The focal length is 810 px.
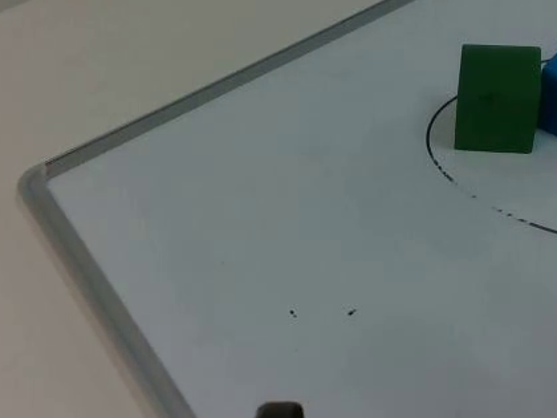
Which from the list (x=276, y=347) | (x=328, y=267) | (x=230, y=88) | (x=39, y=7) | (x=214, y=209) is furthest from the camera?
(x=39, y=7)

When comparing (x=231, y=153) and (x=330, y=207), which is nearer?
(x=330, y=207)

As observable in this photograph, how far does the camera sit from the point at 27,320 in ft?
1.582

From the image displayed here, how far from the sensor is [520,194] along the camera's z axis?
502 mm

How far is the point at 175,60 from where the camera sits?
0.636 m

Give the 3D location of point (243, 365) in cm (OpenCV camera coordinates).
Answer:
(-1.9, 8.5, 44.3)

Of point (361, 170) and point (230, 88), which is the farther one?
point (230, 88)

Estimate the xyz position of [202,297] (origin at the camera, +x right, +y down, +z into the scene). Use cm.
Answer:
(-4.5, 5.2, 47.8)

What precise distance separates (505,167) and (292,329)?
180mm

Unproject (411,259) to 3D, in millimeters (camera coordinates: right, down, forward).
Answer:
(79, 30, 478)

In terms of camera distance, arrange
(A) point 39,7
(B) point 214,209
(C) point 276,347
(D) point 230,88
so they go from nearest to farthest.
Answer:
1. (C) point 276,347
2. (B) point 214,209
3. (D) point 230,88
4. (A) point 39,7

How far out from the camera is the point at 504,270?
1.525ft

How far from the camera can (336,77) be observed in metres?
0.601

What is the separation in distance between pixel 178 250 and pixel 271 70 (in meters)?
0.178

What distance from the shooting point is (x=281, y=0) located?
2.215 ft

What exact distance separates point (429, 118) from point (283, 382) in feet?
0.736

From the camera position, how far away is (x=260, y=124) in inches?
22.68

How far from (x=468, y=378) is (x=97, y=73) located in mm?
373

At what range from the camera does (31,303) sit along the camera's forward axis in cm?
49.1

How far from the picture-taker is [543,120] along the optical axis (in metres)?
0.528

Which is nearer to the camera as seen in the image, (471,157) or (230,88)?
(471,157)

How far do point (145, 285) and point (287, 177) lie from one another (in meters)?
0.118

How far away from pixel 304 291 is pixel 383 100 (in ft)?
0.572
